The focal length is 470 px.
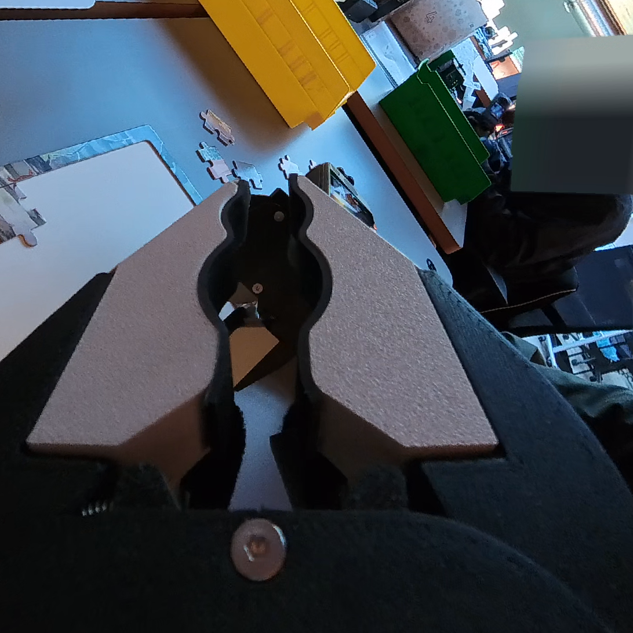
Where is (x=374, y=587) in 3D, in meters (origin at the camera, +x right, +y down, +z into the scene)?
(0.005, 0.026, 0.054)

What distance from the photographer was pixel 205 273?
94mm

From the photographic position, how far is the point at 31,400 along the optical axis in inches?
2.79

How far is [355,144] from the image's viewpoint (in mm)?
784

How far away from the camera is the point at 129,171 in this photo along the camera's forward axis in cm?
35.0

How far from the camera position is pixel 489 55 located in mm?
3767

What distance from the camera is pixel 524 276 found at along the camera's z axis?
1352mm

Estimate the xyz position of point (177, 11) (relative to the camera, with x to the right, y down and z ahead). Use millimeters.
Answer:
(-169, -377, 500)

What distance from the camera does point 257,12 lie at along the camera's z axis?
1.691 feet

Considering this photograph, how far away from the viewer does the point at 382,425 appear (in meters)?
0.072

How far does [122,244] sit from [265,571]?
0.308 m

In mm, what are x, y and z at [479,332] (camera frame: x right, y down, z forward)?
(28, 1, 86)

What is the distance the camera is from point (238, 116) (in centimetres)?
50.9
